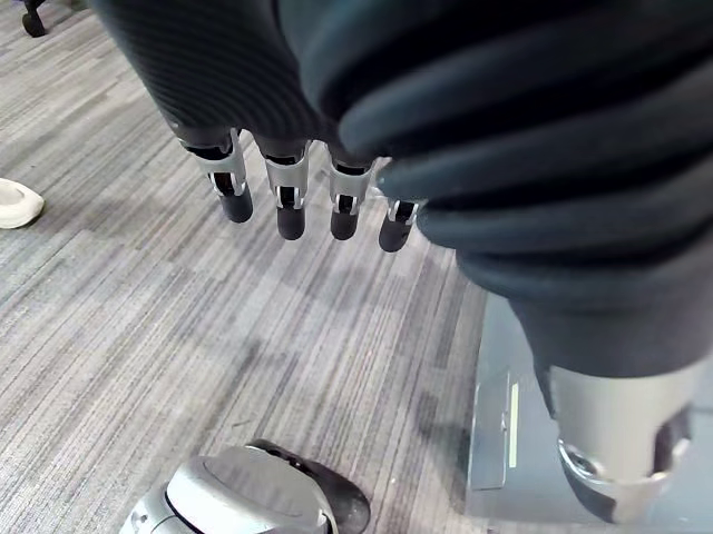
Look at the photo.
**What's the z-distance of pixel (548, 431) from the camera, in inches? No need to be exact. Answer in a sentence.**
The camera's distance to pixel (548, 431) comes out to 12 inches.

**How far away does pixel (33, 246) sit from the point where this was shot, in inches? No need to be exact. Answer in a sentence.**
Along the camera's viewing axis, pixel (33, 246) is 24 inches out.

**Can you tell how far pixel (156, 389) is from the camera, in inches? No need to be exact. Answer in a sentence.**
Pixel (156, 389) lies at roughly 20 inches from the camera.

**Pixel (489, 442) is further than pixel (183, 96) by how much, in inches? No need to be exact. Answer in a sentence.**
Along the optical axis, pixel (489, 442) lies beyond pixel (183, 96) by 14 inches.

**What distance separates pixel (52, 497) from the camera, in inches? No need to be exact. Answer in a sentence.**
The camera is separated from pixel (52, 497) by 17 inches.

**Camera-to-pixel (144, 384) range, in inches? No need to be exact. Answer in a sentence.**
The estimated depth of pixel (144, 384) from the camera is 20 inches.

